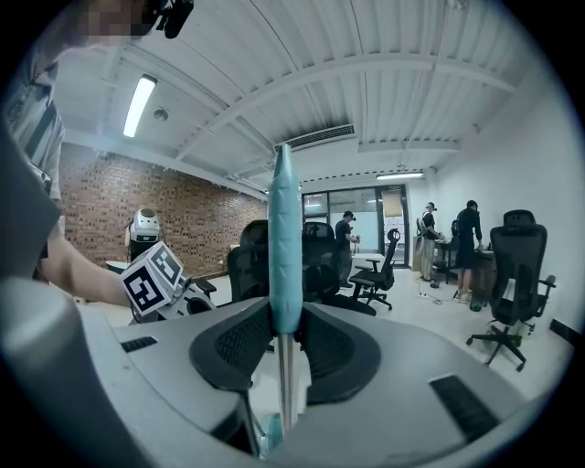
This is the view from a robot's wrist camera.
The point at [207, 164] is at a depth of 2.88 m.
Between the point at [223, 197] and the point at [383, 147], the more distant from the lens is the point at [223, 197].
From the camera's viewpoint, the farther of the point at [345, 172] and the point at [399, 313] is the point at [345, 172].
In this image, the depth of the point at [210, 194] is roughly 3.15 m.
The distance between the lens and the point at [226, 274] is 3.55 m.
